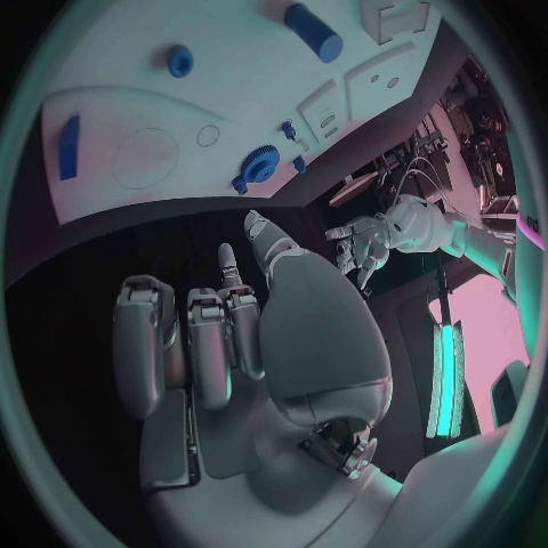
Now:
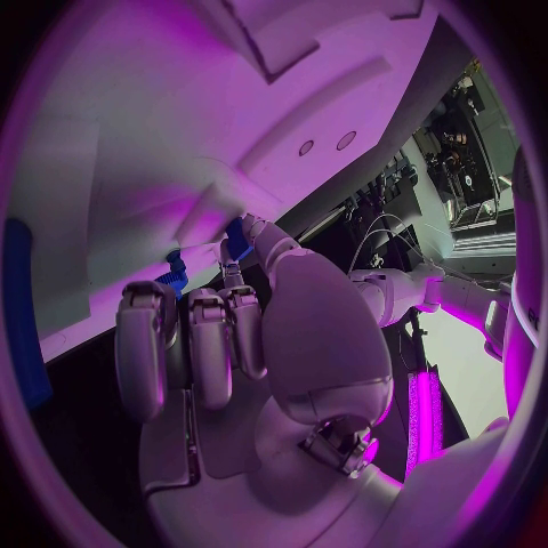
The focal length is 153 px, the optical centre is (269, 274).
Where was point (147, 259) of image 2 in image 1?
[277, 117]
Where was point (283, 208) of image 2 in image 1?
[347, 128]
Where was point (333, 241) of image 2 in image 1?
[363, 209]
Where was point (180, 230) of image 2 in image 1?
[305, 104]
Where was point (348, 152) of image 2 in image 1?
[392, 95]
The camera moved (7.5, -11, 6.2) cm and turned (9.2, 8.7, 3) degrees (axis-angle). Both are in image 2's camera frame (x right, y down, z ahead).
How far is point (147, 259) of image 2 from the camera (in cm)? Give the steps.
In image 1: (277, 117)
Lens distortion: too large to triangulate
Estimated depth: about 9.9 cm
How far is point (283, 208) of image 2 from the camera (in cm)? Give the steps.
In image 1: (347, 128)
Lens distortion: too large to triangulate
Estimated depth: about 19.4 cm
